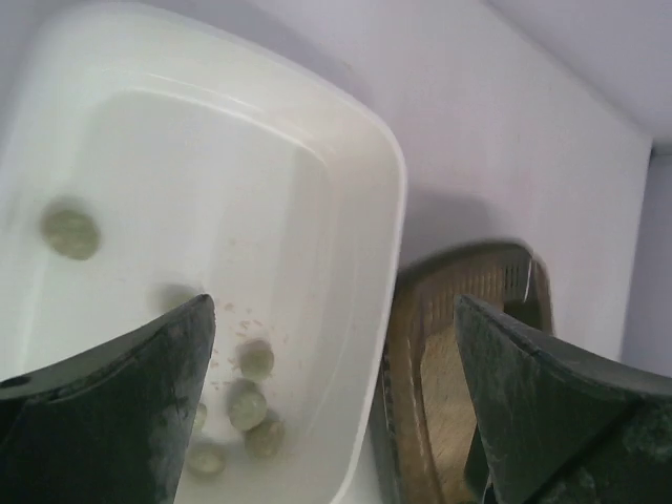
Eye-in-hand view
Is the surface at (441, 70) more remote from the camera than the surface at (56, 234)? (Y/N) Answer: Y.
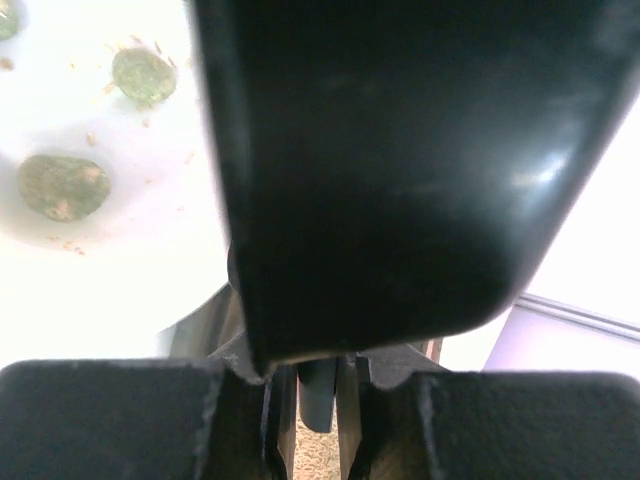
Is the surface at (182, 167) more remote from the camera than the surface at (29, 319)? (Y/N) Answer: Y.
